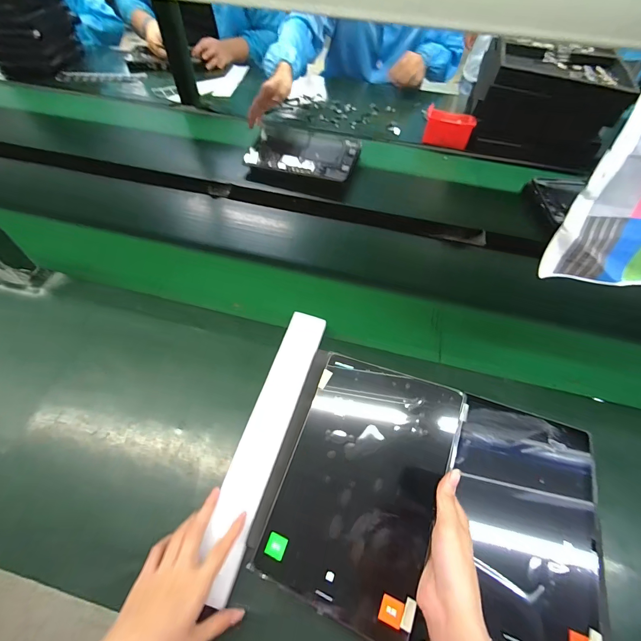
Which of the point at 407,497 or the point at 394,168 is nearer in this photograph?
the point at 407,497

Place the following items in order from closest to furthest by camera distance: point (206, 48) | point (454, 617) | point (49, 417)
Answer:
1. point (454, 617)
2. point (49, 417)
3. point (206, 48)

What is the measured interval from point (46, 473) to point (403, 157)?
938 mm

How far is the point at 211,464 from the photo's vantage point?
17.01 inches

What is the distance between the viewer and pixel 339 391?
0.419 m

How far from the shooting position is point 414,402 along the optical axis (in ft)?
1.292

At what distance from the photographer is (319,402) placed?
0.419m

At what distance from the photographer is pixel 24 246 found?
1.770ft

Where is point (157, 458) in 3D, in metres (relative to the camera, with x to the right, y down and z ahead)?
(-0.212, 0.178, 0.432)

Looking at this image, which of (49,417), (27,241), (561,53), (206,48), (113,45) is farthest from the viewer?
(113,45)

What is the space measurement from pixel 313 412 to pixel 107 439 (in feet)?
0.907

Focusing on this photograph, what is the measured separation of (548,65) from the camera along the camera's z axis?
0.913 metres

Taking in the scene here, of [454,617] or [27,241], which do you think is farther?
[27,241]

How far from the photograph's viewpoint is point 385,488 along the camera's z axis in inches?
14.16

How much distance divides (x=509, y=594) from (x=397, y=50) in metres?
1.418

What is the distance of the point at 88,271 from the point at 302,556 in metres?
0.571

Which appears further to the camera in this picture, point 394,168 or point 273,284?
point 394,168

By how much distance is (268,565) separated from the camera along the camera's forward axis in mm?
352

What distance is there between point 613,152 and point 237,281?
23.20 inches

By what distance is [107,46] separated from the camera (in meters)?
1.254

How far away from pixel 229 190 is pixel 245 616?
75.3 centimetres

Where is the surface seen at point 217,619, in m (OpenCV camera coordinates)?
(-0.101, 0.291, 0.328)

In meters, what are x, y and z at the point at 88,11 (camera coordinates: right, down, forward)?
(-0.822, -1.095, 1.152)
